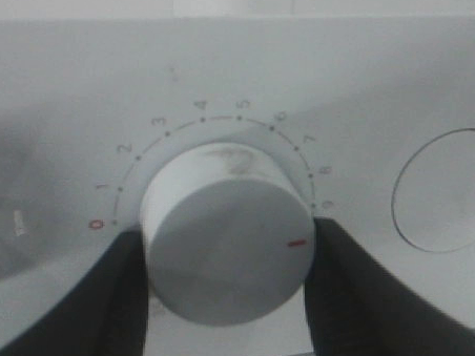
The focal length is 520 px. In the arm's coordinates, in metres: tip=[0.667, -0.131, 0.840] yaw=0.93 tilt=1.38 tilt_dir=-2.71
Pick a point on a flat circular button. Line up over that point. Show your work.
Flat circular button: pixel (452, 190)
Going straight down, the gripper lands at: (236, 302)
Gap right in the image ≈ -0.002 m
Gap up in the image ≈ 0.025 m
Image right, in the arm's axes = (cos(yaw), sin(yaw)) = (cos(0.93), sin(0.93)) = (0.598, 0.802)
Image up, in the arm's axes = (-sin(yaw), cos(yaw)) = (-0.802, 0.598)
Move = gap right * image right + gap up * image up = -0.002 * (0.598, 0.802) + 0.025 * (-0.802, 0.598) = (-0.021, 0.013) m
Target = tip + move = (0.667, -0.131) + (-0.021, 0.013) = (0.646, -0.118) m
Length of the move = sqrt((-0.021)^2 + 0.013^2) = 0.025 m
Lined up already (within 0.02 m)? 0.025 >= 0.02, so no
